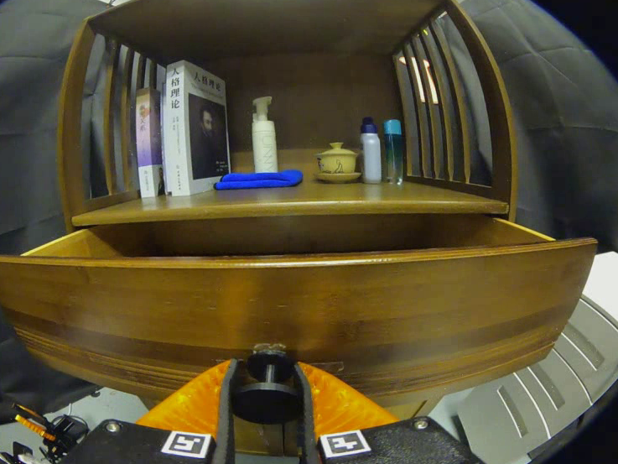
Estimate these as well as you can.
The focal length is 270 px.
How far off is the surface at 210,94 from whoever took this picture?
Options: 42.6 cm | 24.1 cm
42.6 cm
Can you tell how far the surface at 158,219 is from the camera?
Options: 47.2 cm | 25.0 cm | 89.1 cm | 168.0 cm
25.0 cm
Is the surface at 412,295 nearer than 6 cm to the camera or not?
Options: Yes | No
No
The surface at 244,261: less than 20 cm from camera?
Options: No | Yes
Yes
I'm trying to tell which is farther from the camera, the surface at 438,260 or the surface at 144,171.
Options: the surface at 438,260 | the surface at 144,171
the surface at 144,171
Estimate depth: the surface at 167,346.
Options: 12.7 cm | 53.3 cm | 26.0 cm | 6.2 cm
12.7 cm
